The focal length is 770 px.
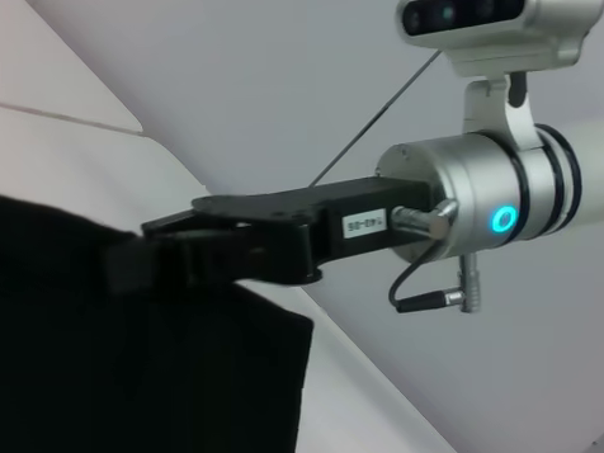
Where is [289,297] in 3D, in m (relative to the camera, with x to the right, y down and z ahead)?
(-0.012, 0.072, 0.780)

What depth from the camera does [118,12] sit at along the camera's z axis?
2.881 feet

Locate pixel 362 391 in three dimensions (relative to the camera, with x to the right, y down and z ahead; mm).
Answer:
(56, 152, 719)

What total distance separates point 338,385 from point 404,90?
1.060ft

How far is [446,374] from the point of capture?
32.46 inches

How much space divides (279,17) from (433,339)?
38.5 centimetres

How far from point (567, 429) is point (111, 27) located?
66.0 cm

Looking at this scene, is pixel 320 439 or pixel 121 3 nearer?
pixel 320 439

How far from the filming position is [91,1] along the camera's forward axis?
884mm

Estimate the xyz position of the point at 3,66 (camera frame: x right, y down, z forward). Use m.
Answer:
(-0.251, -0.135, 0.652)

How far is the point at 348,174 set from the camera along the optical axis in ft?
2.742

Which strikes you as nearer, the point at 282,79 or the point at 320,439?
the point at 320,439

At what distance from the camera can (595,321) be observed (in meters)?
0.790

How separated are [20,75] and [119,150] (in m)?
0.108

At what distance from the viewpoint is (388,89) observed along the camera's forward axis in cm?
81.9

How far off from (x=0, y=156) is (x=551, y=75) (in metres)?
0.534

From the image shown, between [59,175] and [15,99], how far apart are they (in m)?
0.096

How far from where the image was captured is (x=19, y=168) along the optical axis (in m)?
0.526

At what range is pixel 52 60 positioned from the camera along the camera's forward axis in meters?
0.776

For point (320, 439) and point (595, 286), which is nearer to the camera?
point (320, 439)

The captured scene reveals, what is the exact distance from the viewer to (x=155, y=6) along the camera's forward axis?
2.850 feet
